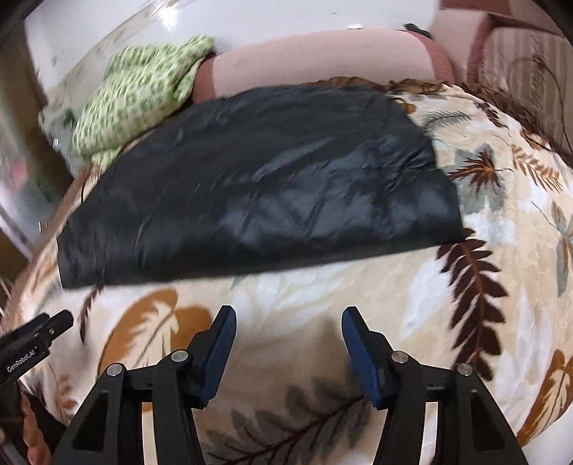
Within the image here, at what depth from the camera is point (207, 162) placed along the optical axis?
208 mm

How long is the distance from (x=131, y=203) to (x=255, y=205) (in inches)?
5.80

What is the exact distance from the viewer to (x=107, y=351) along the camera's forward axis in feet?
0.510

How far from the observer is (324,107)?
9.62 inches

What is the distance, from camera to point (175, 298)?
18.4cm

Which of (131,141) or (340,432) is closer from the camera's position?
(340,432)

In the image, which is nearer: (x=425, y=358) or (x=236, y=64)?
(x=425, y=358)

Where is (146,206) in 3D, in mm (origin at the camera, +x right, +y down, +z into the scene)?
(-134, -28, 196)

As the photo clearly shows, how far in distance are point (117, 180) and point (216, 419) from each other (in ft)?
1.078

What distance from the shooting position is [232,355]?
0.461 feet

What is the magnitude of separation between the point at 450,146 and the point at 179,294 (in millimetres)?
398

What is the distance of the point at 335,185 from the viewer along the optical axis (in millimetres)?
171

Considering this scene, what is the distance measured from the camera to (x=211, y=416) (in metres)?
0.111

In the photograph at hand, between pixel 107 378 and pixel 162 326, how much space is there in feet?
0.411

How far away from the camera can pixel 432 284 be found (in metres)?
0.143

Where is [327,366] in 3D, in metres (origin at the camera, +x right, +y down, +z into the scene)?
(0.025, 0.080, 0.122)

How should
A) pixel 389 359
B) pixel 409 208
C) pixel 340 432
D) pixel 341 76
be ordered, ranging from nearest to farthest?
pixel 389 359 → pixel 340 432 → pixel 409 208 → pixel 341 76

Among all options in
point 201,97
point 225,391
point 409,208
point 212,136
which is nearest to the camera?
point 225,391

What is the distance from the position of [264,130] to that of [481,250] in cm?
23.7

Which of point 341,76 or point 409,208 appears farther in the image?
point 341,76

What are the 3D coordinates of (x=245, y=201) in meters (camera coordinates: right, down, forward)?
(-0.031, -0.023, 0.174)

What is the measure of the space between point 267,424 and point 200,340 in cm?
7.7

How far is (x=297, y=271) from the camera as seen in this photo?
18.1cm
